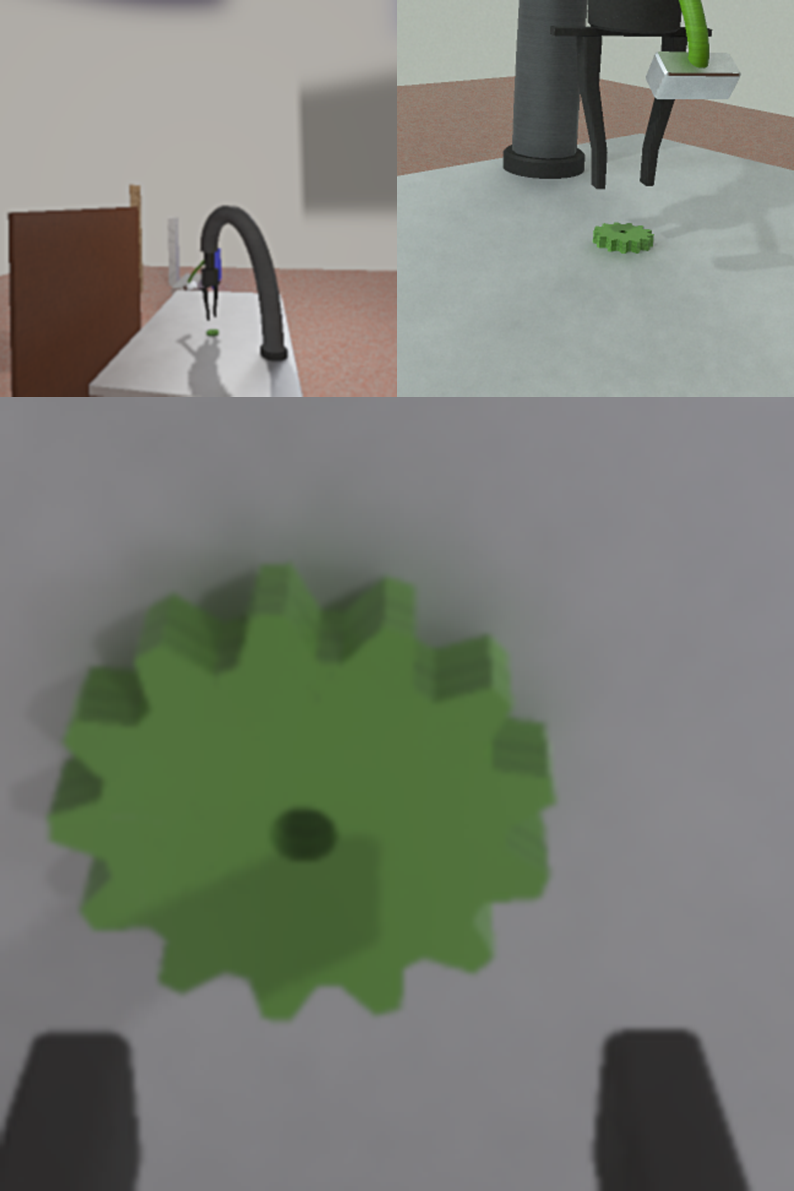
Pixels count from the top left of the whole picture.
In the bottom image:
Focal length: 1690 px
[request] What is the direct line distance between point column 591, row 817 and the gear at column 326, row 747? A rough figure will do.
[reply] 3 cm
[request] Going by depth from the camera, is the gear at column 326, row 747 the nearer one relative to point column 215, row 988? (Y/N)
[reply] Y
[request] Checking: how far is point column 439, row 779 from my camera right now? A rough figure will do.
[reply] 17 cm
[request] For this image, determine the depth of point column 591, row 817. A rough figure will do.
[reply] 18 cm
[request] If you measured straight from point column 642, row 802 to point column 439, row 779 with a ruler, what would you get? A rough figure will do.
[reply] 3 cm
[request] Camera distance of point column 642, row 802? A rough figure will do.
[reply] 18 cm
[request] Tell me how far into the scene point column 123, row 696 sits, measured from the camera. A rough figure will do.
[reply] 17 cm
